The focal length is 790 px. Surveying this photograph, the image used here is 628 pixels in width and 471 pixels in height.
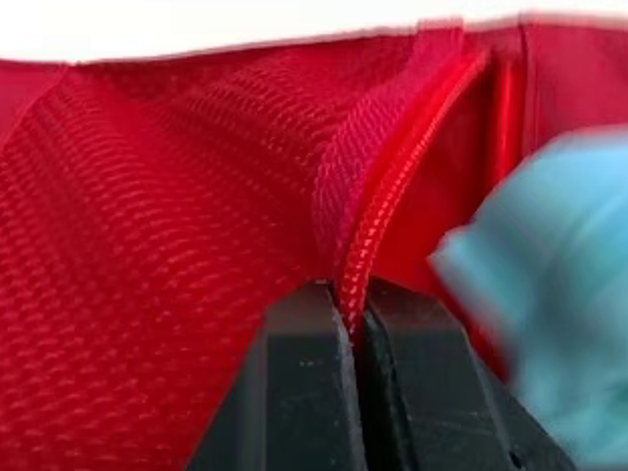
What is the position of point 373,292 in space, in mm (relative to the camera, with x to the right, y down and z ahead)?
(6, 6, 84)

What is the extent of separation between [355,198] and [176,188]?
5.1 centimetres

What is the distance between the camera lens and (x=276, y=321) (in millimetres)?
77

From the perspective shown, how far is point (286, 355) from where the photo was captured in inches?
2.82

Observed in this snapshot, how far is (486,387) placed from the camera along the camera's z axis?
71mm

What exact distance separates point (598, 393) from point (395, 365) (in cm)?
3.0

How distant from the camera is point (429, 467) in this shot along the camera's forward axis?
0.202ft

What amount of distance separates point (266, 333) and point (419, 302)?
0.017 m

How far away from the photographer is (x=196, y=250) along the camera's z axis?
0.121m

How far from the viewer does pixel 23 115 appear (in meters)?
0.177

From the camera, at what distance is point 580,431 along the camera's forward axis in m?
0.089

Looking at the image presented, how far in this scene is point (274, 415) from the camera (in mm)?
65

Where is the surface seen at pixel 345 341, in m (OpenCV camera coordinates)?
(0.003, 0.010, 0.074)

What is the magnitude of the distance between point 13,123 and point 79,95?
2.1 centimetres

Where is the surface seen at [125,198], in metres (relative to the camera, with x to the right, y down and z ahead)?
(-0.033, -0.006, 0.135)

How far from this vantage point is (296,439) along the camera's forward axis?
0.063 m
